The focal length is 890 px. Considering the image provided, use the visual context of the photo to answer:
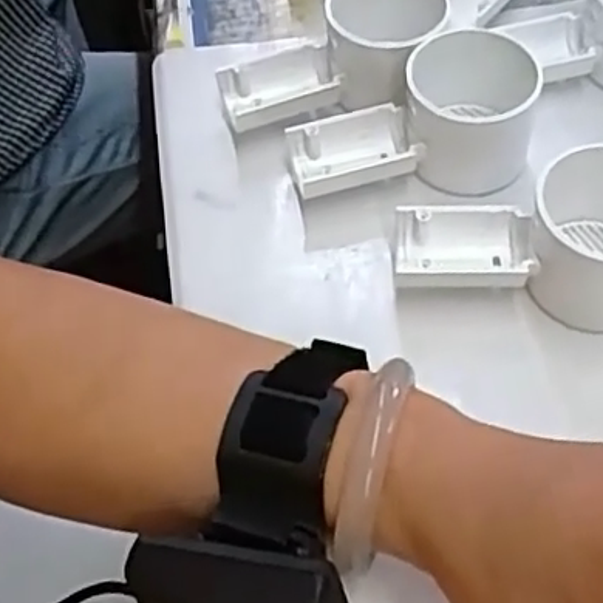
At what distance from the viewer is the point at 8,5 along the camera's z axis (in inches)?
25.30

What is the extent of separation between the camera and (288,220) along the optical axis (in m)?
0.414

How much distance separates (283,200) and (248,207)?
0.017 m

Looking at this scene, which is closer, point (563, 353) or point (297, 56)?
point (563, 353)

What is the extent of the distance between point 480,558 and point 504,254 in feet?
0.524

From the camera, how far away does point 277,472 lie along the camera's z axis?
28.5 cm

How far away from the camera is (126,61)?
751mm

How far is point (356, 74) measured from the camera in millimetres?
410

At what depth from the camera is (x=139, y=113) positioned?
75.2 cm

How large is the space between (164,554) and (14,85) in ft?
1.560

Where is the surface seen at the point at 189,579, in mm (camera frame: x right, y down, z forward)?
(-34, 83, 287)

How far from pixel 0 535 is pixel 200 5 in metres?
0.317

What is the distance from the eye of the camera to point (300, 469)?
11.14 inches

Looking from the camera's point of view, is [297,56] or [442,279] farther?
[297,56]

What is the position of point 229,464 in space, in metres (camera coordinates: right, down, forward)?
(-0.022, 0.050, 0.290)

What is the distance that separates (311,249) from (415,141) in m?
0.070

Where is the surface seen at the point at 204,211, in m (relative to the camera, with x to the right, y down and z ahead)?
(-0.045, -0.044, 0.419)

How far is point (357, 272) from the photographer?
394 millimetres

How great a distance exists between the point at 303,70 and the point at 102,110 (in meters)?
0.333

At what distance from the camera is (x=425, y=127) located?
394 mm
